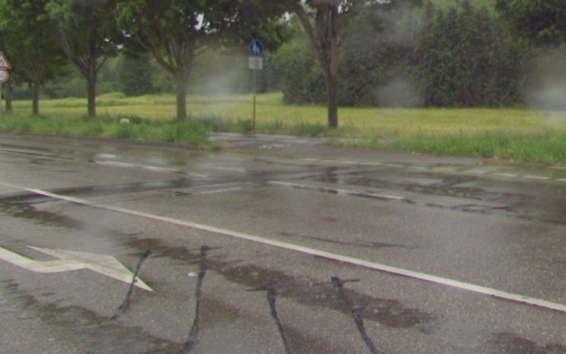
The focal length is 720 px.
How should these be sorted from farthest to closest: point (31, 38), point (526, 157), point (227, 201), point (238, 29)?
point (31, 38)
point (238, 29)
point (526, 157)
point (227, 201)

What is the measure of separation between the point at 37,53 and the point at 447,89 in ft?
99.4

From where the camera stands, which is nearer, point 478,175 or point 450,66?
point 478,175

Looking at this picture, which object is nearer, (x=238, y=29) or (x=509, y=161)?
(x=509, y=161)

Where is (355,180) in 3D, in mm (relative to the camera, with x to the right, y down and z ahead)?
(1284, 62, 12837)

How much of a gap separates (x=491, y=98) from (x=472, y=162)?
1545 inches

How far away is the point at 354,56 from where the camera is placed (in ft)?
225

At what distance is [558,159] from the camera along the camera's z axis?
1505 centimetres

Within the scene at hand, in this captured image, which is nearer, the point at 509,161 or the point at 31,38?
the point at 509,161

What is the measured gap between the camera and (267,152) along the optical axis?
1992cm

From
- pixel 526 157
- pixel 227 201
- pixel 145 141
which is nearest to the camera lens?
pixel 227 201

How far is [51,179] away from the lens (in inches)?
541

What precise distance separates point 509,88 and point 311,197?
46.0 metres

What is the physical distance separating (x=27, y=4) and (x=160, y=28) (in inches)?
377

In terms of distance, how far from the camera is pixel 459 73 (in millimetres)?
56544

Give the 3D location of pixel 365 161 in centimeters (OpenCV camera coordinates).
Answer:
(199, -36, 1738)

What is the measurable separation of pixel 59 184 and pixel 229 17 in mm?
19827

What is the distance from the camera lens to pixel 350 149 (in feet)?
64.4

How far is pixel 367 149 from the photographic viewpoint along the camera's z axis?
62.3 feet

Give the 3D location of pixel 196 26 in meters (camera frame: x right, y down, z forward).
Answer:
(-3.47, -5.94, 29.70)

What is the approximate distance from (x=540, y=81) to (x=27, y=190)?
1773 inches

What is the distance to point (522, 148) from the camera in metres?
16.1

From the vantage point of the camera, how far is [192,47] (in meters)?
31.5
